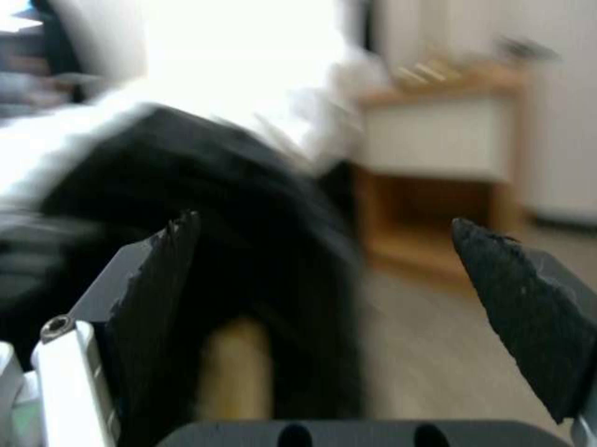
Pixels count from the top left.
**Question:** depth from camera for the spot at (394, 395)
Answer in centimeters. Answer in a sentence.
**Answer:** The spot at (394, 395) appears at a camera distance of 66.7 centimeters.

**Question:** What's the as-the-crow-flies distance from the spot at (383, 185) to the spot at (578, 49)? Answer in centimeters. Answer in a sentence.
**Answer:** The distance from the spot at (383, 185) to the spot at (578, 49) is 58.8 centimeters.

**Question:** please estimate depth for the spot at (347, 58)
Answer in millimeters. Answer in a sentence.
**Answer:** The depth of the spot at (347, 58) is 1024 millimeters.

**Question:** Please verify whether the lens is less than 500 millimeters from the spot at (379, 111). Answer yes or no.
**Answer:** No.

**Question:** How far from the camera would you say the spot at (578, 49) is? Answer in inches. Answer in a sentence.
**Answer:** The spot at (578, 49) has a depth from the camera of 32.8 inches.

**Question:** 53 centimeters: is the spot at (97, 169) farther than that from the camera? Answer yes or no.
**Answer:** No.

